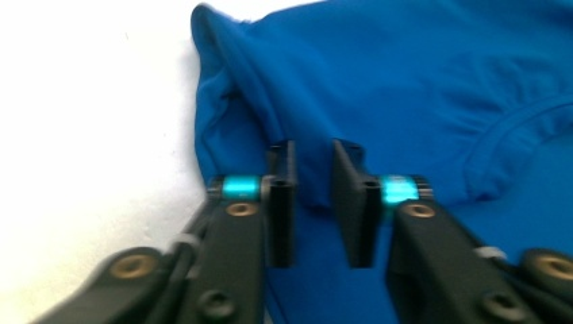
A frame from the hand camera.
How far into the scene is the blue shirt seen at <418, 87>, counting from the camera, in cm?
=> The estimated depth of the blue shirt seen at <418, 87> from the camera is 15.9 cm.
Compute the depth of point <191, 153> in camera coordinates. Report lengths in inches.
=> Relative to the camera, point <191, 153> sits at a depth of 4.8 in.
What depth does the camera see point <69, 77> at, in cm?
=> Point <69, 77> has a depth from the camera of 12.9 cm.
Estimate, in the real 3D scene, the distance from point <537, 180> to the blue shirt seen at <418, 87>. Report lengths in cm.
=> The direct distance between point <537, 180> and the blue shirt seen at <418, 87> works out to 7.7 cm.
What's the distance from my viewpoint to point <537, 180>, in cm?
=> From the lens, point <537, 180> is about 15.1 cm away.
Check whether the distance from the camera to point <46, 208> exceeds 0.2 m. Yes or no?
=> No.
